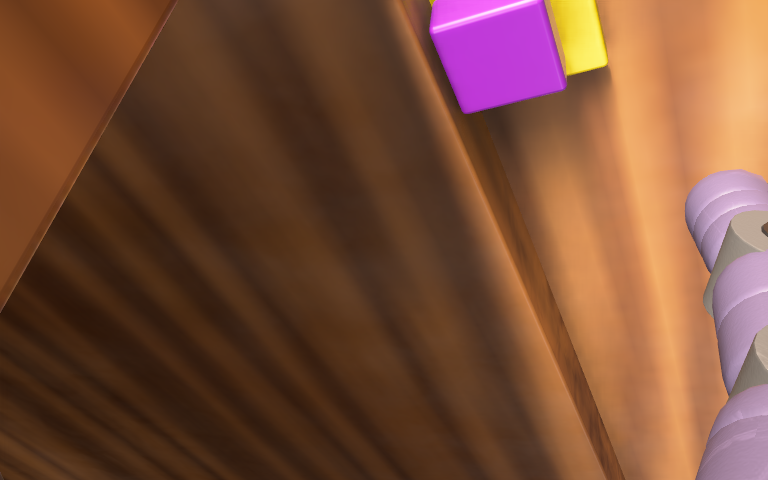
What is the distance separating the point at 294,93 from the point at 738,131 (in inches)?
6.69

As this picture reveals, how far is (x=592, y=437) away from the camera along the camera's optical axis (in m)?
0.401

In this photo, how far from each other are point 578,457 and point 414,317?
0.160 meters

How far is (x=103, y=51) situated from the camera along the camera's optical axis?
0.086m

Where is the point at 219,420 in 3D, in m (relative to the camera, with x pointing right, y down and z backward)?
(-0.100, 0.109, -0.431)

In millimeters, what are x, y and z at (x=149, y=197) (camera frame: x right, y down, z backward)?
(-93, -17, -282)

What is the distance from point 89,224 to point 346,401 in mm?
169

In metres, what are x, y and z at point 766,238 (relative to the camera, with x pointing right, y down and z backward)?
(0.062, 0.000, -0.114)

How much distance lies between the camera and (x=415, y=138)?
24.2cm

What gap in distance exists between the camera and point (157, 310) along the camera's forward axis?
34.5 cm

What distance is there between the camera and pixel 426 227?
27.6 centimetres

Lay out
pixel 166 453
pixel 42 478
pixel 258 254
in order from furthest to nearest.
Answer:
1. pixel 42 478
2. pixel 166 453
3. pixel 258 254

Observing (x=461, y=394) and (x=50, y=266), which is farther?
(x=461, y=394)

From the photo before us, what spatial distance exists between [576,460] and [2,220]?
39.8 centimetres

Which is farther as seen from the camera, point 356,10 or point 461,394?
point 461,394

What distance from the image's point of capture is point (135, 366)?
0.391 meters

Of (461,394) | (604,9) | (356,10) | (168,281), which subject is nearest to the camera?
(356,10)

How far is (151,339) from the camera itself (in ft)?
1.203

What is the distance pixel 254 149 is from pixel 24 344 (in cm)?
21.9

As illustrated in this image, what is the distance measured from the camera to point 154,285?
32.9 cm

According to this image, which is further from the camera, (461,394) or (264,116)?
(461,394)

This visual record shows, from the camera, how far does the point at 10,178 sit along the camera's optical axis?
7.1 centimetres

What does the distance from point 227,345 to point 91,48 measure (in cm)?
29.1
